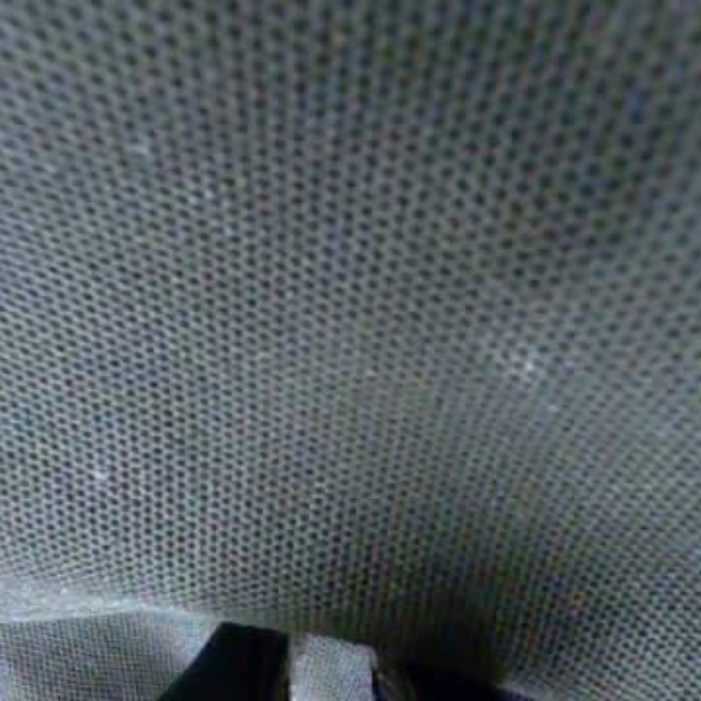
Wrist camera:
Where's the fabric near (x=382, y=324) relative to you, gripper frame, all three ways?
a. 0.2 in right, 1.8 in down, 0.5 in back
b. 0.2 in right, 1.8 in up, 0.5 in back
b
